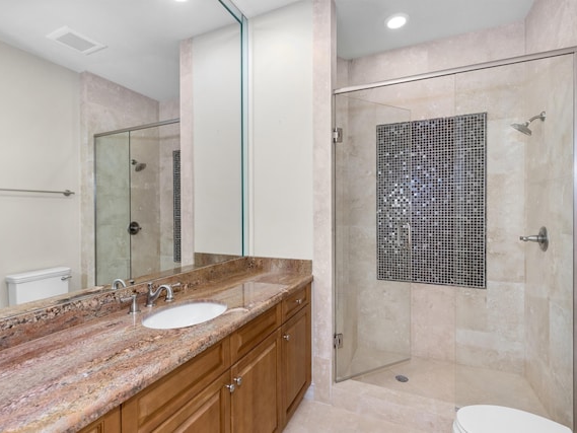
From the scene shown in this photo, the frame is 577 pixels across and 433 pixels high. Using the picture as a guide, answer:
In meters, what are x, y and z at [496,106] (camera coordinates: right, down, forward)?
(1.41, -0.74, 2.04)

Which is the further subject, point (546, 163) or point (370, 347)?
point (370, 347)

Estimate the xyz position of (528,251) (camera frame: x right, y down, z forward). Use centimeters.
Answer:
(160, 24, 200)

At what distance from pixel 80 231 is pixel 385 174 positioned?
198cm

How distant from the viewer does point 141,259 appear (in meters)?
1.56

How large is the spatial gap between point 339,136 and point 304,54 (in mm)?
613

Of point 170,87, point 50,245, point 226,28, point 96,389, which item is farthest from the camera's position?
point 226,28

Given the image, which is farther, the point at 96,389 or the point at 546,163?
the point at 546,163

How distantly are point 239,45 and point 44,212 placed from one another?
1.74 metres

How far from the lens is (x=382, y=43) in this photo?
256cm

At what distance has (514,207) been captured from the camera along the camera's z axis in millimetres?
2016

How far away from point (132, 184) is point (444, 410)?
2.20 m

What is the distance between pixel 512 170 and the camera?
6.66ft

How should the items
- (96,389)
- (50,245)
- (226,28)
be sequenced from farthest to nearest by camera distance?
(226,28) > (50,245) > (96,389)

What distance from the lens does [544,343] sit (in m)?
1.83

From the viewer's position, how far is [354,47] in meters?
2.61

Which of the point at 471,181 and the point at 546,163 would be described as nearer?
the point at 546,163

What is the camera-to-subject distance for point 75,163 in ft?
4.07

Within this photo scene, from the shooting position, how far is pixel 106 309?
130cm

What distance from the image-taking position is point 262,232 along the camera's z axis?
7.26 ft

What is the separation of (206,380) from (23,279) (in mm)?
770

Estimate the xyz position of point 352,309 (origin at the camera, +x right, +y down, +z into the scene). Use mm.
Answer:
(479, 700, 2241)

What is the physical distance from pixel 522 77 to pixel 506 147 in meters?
0.43
